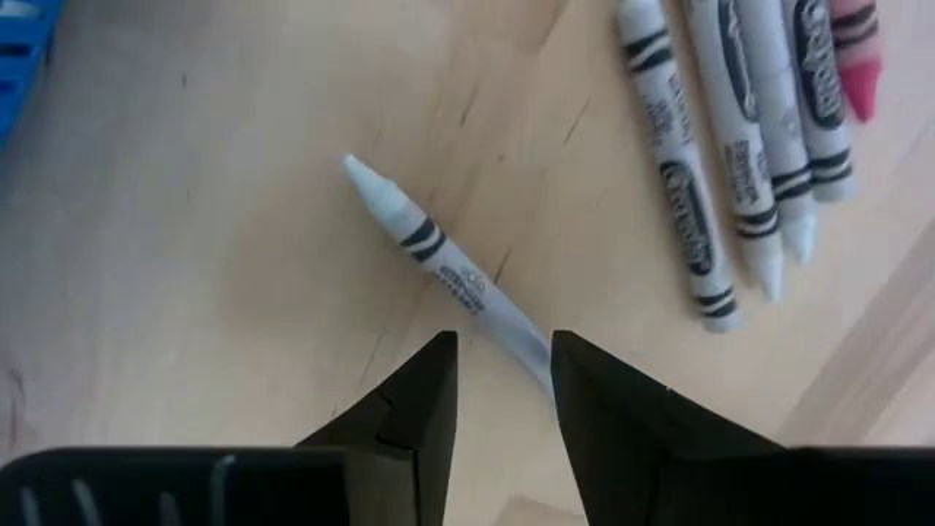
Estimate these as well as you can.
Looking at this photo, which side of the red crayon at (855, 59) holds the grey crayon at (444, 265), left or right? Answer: Left.
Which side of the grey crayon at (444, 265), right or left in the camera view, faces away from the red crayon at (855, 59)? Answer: Left.
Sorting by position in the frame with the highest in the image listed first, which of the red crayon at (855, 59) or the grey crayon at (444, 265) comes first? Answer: The red crayon.
